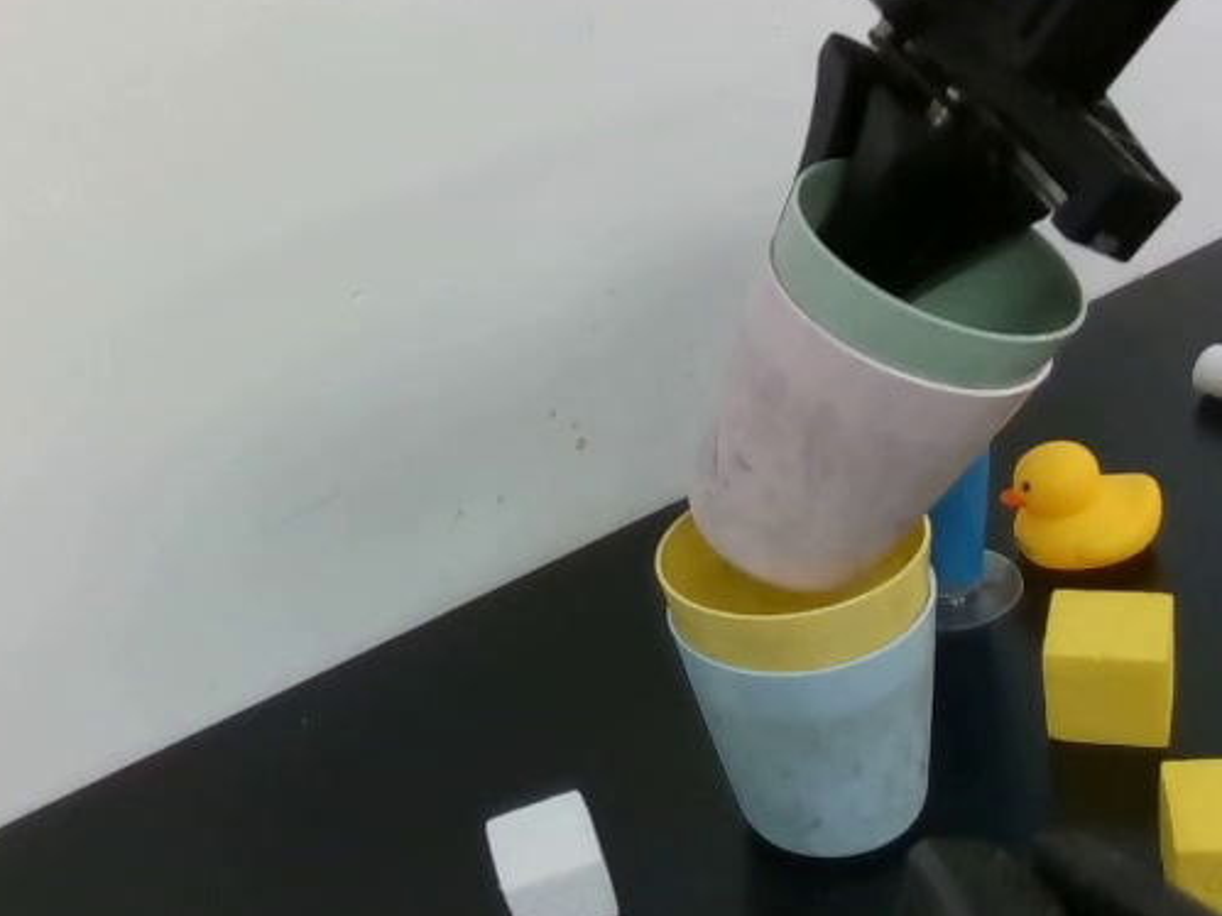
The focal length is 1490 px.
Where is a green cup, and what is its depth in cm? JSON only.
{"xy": [995, 302], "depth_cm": 38.5}
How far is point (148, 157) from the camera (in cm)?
53.0
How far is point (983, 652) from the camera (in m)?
0.56
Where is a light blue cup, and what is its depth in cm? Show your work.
Location: (821, 750)
Edges: (715, 743), (929, 713)
Span in pixels = √((929 - 715)² + (743 - 713)²) = 216 px
True span ≈ 6.6 cm
Distance = focal length · true span / span in pixels = 1490 · 6.6 / 216 = 45.5 cm
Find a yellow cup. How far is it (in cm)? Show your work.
Location: (740, 620)
Edges: (665, 588), (927, 598)
Span in pixels = √((927 - 665)² + (598 - 588)²) = 262 px
True span ≈ 7.6 cm
Distance = focal length · true span / span in pixels = 1490 · 7.6 / 262 = 43.2 cm
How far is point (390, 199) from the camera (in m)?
0.57
